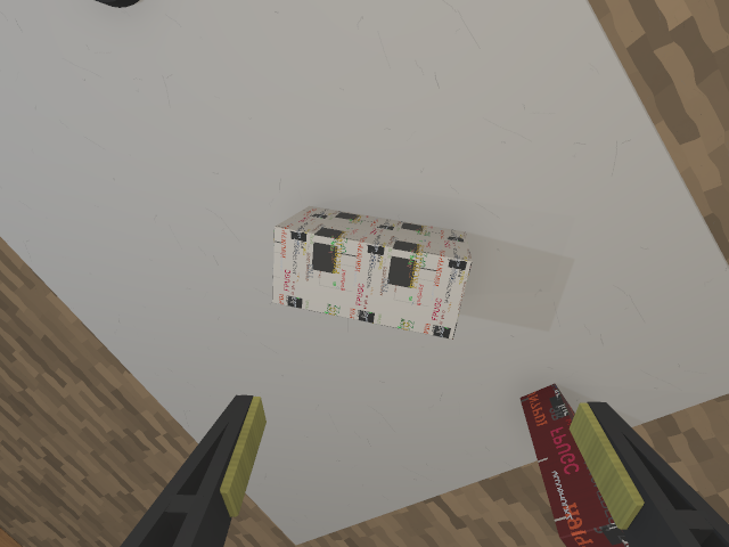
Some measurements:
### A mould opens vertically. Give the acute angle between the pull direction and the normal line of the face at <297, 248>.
0 degrees

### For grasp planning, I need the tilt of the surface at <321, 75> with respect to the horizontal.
0 degrees

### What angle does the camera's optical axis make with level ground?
66 degrees

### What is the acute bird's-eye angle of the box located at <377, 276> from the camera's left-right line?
7 degrees

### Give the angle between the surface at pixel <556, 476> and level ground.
90 degrees

